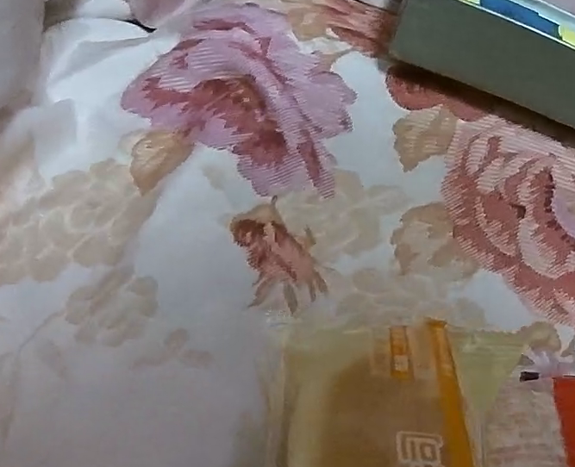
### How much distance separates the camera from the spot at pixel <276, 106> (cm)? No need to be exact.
28cm.

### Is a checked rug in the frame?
No.

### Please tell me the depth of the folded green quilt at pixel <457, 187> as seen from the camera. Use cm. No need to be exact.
No folded green quilt in view.

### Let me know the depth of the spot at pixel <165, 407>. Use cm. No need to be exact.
19cm.

